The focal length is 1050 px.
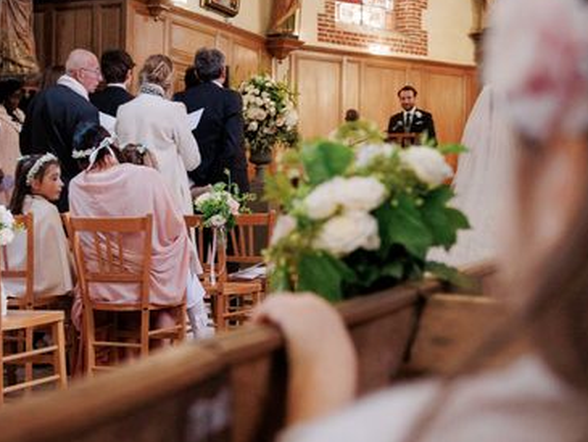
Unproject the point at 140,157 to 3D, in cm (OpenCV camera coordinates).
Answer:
(-90, -38, 618)

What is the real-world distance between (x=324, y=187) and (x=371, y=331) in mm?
359

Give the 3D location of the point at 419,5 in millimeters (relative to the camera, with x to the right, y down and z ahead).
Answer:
(1712, -2929, 14263)

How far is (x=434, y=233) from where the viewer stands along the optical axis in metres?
2.25

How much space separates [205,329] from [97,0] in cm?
441

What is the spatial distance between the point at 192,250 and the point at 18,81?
13.8ft

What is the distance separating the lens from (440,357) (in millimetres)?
2100

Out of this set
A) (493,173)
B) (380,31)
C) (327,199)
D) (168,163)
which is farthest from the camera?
(380,31)

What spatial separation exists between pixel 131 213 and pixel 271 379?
417cm

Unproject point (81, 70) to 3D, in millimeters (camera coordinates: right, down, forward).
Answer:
(-1435, -1016, 7044)

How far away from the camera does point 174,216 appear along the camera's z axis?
18.3 feet

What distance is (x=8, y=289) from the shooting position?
5.52 metres

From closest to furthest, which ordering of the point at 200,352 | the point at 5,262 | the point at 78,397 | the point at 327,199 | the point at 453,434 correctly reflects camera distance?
the point at 453,434, the point at 78,397, the point at 200,352, the point at 327,199, the point at 5,262

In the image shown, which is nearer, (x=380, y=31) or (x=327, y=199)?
(x=327, y=199)

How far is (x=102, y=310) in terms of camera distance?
5606 mm

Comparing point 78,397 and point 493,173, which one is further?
point 493,173

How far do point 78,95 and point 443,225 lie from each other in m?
5.05

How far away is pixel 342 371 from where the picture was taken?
150cm

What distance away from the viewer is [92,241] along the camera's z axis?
552 cm

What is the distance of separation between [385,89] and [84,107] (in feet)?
25.2

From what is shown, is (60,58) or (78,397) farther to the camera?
(60,58)

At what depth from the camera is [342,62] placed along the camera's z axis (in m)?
13.5

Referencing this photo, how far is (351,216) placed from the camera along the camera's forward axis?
6.86ft
